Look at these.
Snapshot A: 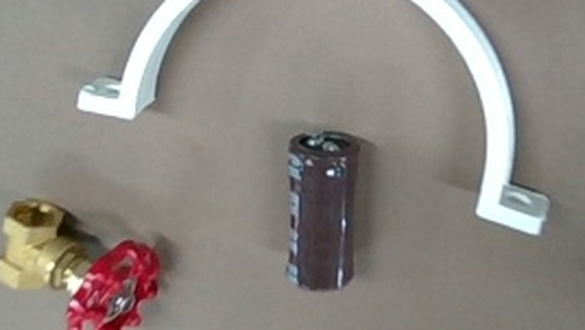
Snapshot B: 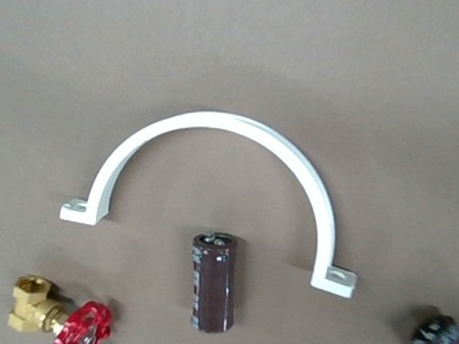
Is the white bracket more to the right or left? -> right
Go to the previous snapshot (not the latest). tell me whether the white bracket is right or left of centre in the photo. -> right
